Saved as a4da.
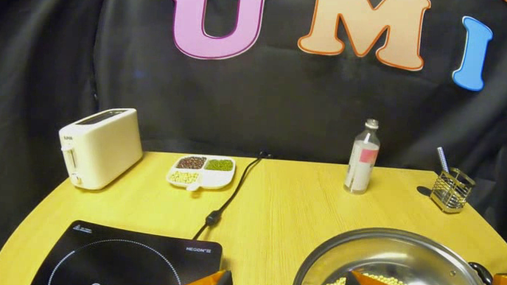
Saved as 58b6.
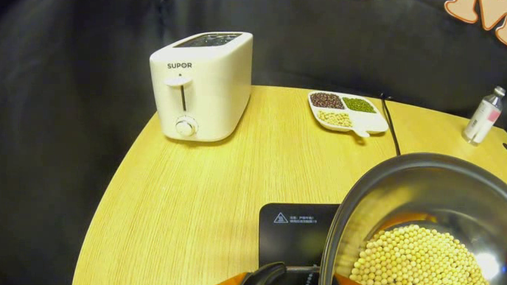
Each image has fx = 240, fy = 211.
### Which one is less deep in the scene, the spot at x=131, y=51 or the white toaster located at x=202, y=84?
white toaster located at x=202, y=84

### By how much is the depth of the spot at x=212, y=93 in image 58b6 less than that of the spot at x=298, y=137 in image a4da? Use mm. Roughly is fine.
335

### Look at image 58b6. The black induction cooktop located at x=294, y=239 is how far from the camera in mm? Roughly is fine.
190

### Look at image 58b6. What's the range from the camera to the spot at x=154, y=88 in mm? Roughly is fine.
326

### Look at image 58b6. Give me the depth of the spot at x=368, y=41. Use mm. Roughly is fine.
483

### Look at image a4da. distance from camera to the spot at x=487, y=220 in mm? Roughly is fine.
534

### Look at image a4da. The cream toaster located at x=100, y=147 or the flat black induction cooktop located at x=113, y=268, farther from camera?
cream toaster

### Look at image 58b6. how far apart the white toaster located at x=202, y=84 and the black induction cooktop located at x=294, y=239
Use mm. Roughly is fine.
243

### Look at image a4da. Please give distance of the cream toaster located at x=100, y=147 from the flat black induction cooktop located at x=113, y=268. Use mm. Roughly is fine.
330

